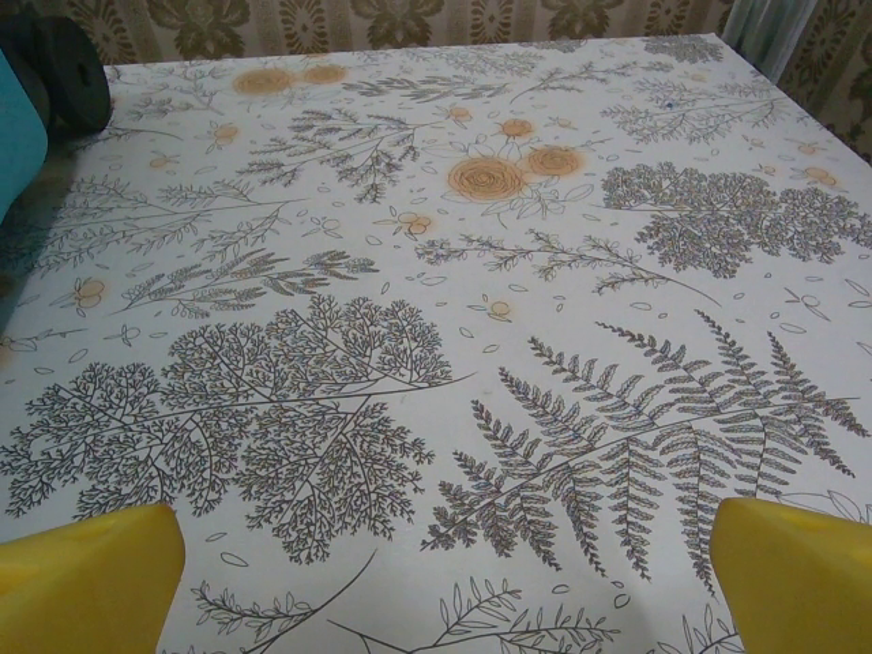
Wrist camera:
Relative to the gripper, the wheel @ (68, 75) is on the left.
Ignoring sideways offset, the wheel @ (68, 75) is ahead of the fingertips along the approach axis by 24.2 centimetres.
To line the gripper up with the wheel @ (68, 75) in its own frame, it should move 19.7 centimetres to the left and 7.4 centimetres up.
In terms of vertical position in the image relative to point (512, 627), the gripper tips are further up.
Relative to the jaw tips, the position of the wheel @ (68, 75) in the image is higher.
